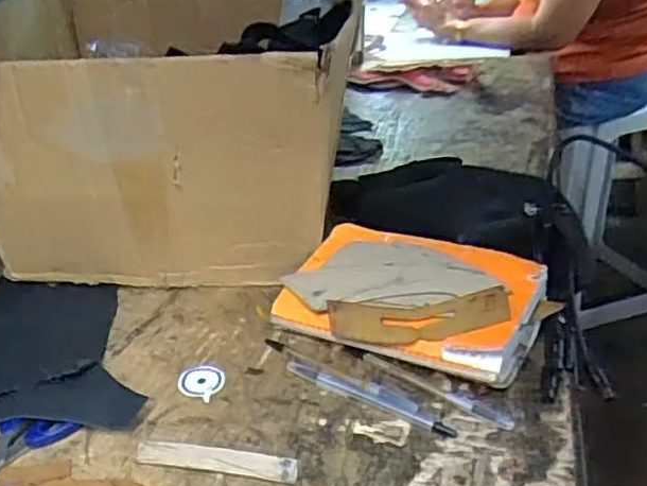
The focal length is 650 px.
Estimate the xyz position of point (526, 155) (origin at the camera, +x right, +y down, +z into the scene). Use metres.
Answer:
(0.262, -0.111, 0.925)

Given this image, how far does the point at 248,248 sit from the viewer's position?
64.1 cm

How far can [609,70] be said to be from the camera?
1471 mm

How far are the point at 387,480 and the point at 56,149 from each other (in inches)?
15.96

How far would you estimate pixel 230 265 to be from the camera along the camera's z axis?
0.651 metres

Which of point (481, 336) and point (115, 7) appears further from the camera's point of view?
point (115, 7)

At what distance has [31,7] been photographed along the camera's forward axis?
827 millimetres

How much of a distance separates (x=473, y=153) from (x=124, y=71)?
1.784ft

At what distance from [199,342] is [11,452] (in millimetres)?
192

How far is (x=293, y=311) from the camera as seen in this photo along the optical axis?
0.572 meters

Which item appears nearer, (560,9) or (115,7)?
(115,7)

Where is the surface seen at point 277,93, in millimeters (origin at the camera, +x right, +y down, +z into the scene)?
(-40, -121, 551)

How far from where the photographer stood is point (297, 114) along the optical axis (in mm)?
568

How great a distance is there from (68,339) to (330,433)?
0.271m

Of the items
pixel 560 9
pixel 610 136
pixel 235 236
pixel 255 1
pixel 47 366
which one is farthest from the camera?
pixel 610 136

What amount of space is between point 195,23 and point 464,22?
2.551 ft

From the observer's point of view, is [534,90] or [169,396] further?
[534,90]

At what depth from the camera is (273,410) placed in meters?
0.503

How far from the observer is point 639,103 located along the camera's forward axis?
1550mm

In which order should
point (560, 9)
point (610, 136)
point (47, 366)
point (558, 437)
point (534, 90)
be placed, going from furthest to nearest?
point (610, 136) > point (560, 9) > point (534, 90) > point (47, 366) > point (558, 437)

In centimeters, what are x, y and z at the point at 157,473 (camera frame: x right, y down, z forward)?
(-11.9, 16.6, 44.4)

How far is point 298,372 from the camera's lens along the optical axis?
54.0 cm

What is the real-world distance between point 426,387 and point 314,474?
122mm
